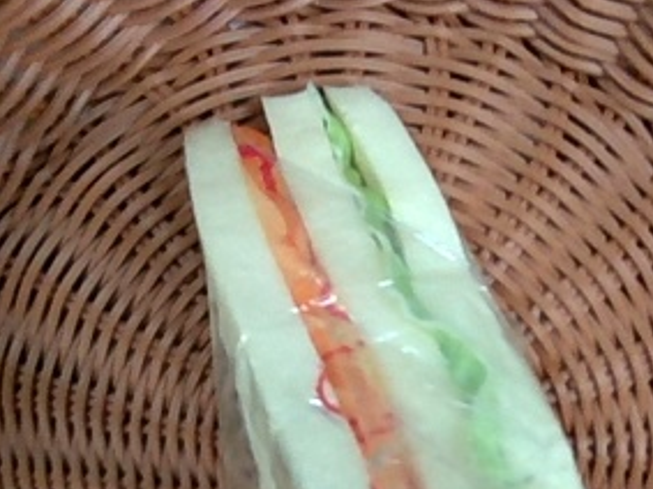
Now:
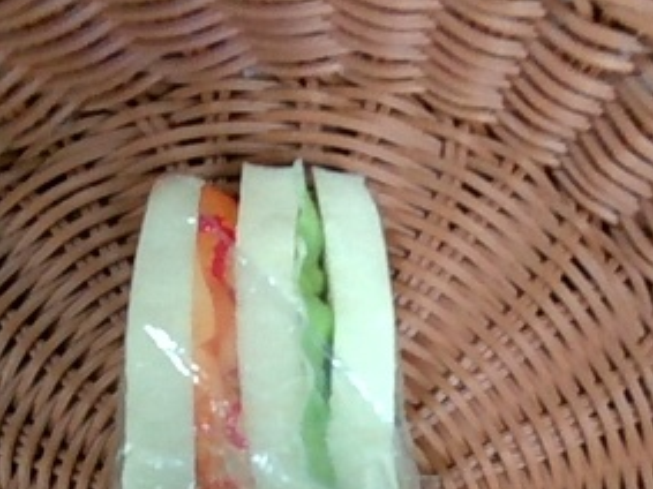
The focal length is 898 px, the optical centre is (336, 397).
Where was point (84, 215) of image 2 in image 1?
[118, 189]
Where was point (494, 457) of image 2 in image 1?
[542, 317]
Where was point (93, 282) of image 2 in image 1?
[140, 247]
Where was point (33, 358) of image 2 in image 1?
[102, 331]
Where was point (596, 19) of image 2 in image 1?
out of view
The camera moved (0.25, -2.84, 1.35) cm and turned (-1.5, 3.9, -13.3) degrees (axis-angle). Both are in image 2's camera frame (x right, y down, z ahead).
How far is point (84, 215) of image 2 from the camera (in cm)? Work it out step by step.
Same point in image 1: (118, 189)
Lens distortion: small
With the camera's turn undone = (118, 189) rotated by (1.5, -3.9, 13.3) degrees = (109, 107)
Parallax in y = 107 − 215 = -108 px
Pixels from centre = 107 − 397 = -290 px
Depth = (focal length × move down − pixels from centre × move ahead) ÷ parallax = (898 × (-2.84) − (-290) × 1.35) ÷ (-108) = (-2550.32 − (-391.5)) ÷ (-108) = -2158.82 ÷ (-108) = 20.0 cm
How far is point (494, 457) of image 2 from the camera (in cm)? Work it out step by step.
Same point in image 1: (542, 317)
Lens distortion: small
With the camera's turn undone = (542, 317) rotated by (1.5, -3.9, 13.3) degrees = (495, 337)
Parallax in y = 337 − 457 = -120 px
Pixels from centre = 337 − 397 = -60 px
Depth = (focal length × move down − pixels from centre × move ahead) ÷ parallax = (898 × (-2.84) − (-60) × 1.35) ÷ (-120) = (-2550.32 − (-81)) ÷ (-120) = -2469.32 ÷ (-120) = 20.6 cm
